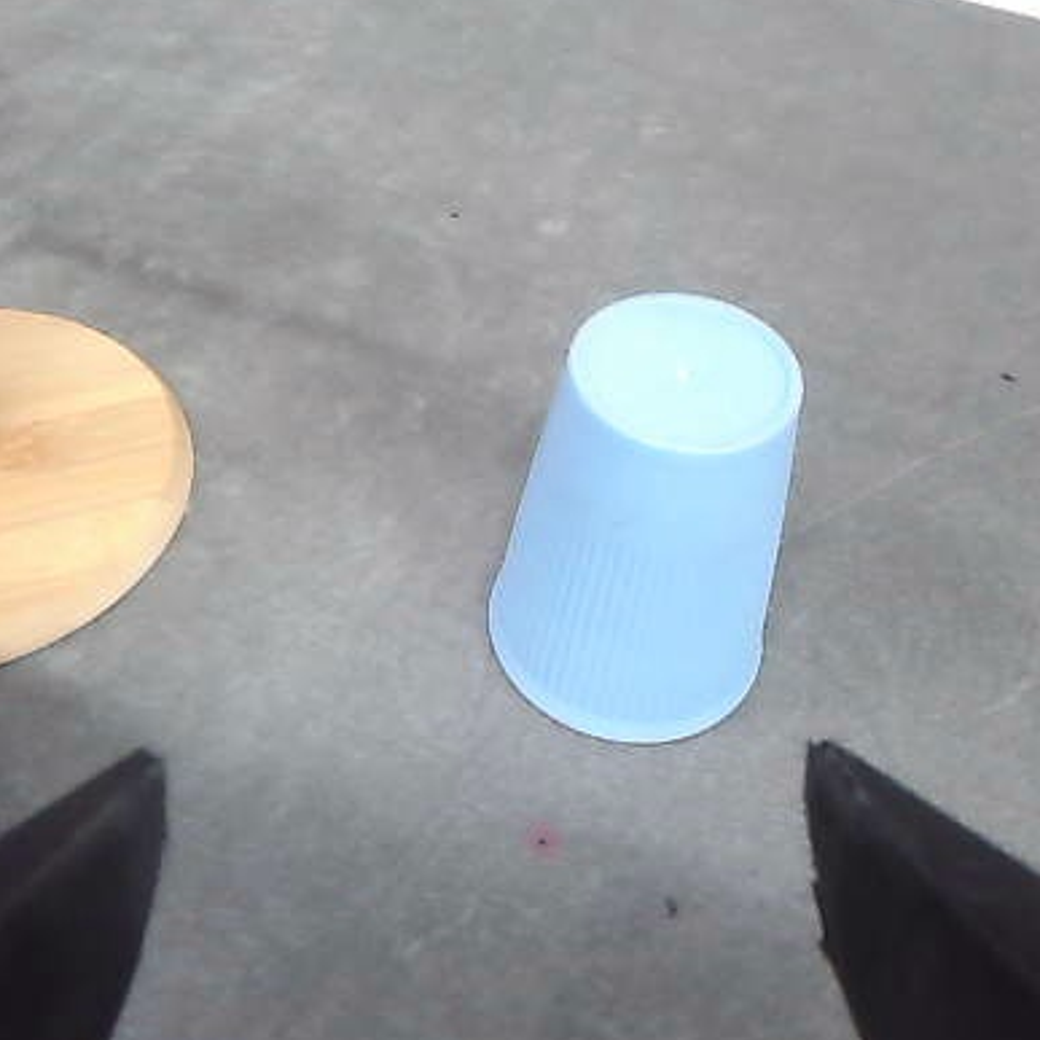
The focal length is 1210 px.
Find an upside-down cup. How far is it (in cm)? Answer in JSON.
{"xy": [651, 525], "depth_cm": 29.2}
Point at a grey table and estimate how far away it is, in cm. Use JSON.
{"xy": [1001, 259], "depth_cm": 50.4}
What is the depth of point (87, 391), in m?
0.406
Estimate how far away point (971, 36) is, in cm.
62.1
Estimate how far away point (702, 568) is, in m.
0.302
